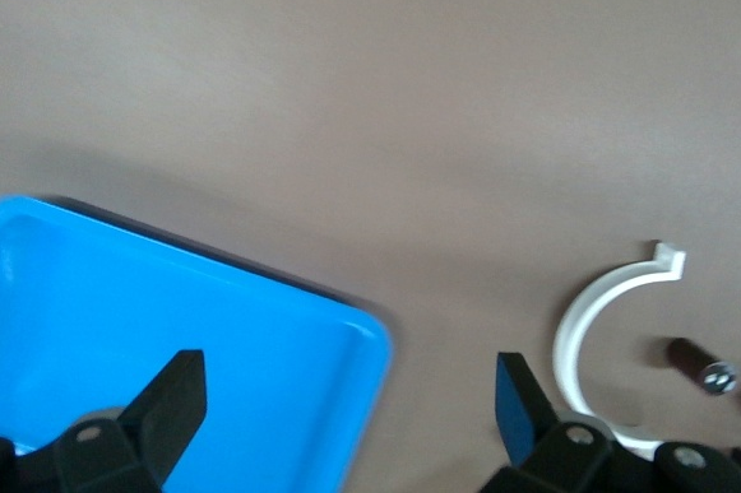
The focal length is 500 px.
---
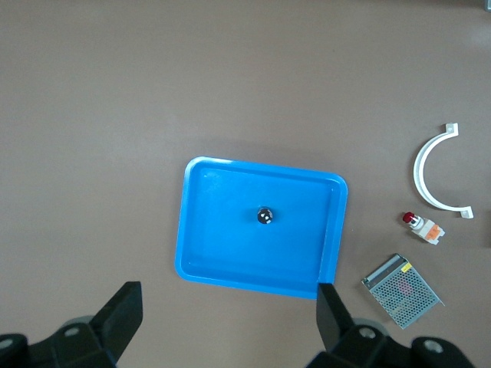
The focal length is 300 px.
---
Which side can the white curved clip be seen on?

Right

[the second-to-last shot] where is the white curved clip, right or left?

Right

